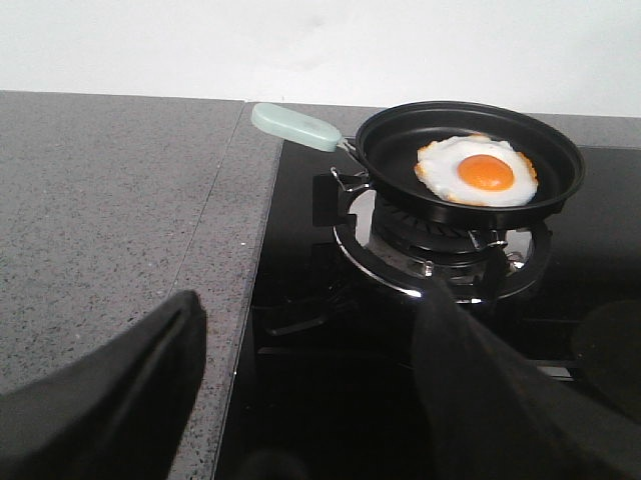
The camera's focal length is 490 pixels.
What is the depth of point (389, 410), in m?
0.286
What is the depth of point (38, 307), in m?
0.346
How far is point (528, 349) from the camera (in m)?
0.325
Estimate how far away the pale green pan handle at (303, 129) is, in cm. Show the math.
True size ≈ 6.4 cm
Edge pixels: (253, 112), (339, 141)
Size in pixels = √((339 − 253)² + (141 − 112)²) = 91 px
Depth = focal length × true size ÷ size in pixels = 490 × 6.4 ÷ 91 = 34.5 cm
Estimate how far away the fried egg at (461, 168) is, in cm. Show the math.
True size ≈ 8.9 cm
Edge pixels: (415, 166), (535, 173)
Size in pixels = √((535 − 415)² + (173 − 166)²) = 120 px
Depth = focal length × true size ÷ size in pixels = 490 × 8.9 ÷ 120 = 36.3 cm
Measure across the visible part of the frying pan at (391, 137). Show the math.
True size ≈ 21.4 cm
Edge pixels: (267, 132), (580, 184)
Size in pixels = √((580 − 267)² + (184 − 132)²) = 317 px
